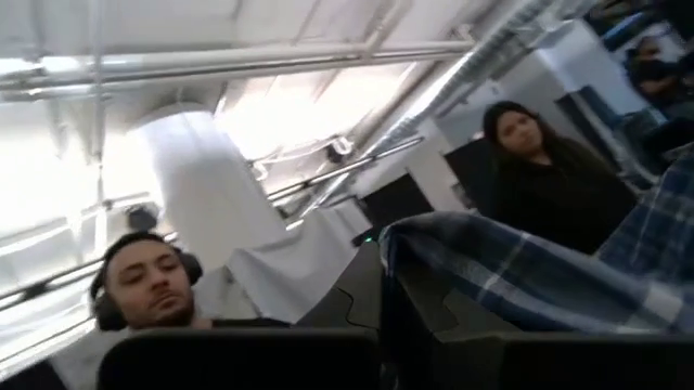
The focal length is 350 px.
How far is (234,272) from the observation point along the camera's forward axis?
1.92 meters

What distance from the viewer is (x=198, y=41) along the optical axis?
2.40m

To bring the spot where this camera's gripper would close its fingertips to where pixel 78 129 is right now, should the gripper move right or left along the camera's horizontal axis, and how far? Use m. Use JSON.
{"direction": "left", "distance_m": 1.829}

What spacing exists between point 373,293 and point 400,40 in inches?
158.08

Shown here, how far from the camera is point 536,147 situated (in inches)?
39.83

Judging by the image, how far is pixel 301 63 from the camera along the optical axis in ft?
9.35

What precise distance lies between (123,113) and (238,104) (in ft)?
3.15

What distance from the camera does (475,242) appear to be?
0.334ft

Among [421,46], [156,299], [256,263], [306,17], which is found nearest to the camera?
[156,299]

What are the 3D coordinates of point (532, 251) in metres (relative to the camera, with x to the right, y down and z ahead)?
(0.054, 0.016, 0.102)

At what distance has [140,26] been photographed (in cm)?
206.1

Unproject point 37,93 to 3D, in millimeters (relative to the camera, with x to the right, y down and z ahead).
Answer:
(-1546, -511, 1726)

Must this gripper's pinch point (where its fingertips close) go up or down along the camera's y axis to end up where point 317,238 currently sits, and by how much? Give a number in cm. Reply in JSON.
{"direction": "down", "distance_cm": 24.6}

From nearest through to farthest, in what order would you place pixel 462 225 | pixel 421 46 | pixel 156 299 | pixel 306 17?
pixel 462 225 → pixel 156 299 → pixel 306 17 → pixel 421 46

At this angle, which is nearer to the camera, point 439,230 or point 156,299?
point 439,230

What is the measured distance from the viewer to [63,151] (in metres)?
2.42

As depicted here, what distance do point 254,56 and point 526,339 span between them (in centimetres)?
279.0

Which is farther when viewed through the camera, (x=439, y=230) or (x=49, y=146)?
(x=49, y=146)

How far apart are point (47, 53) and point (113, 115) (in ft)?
2.60

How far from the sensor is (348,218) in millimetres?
2382

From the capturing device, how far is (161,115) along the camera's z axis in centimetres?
268.7

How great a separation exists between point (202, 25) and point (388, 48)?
75.32 inches

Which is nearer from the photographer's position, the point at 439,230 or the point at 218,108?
the point at 439,230

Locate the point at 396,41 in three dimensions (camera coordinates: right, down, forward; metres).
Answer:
(0.496, -1.615, 3.646)

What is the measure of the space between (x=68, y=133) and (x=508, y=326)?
9.846ft

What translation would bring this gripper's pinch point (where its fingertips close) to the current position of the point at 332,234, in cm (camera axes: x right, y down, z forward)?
(-11.5, 22.4, 214.4)

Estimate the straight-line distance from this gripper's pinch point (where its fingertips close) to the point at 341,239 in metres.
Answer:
2.16
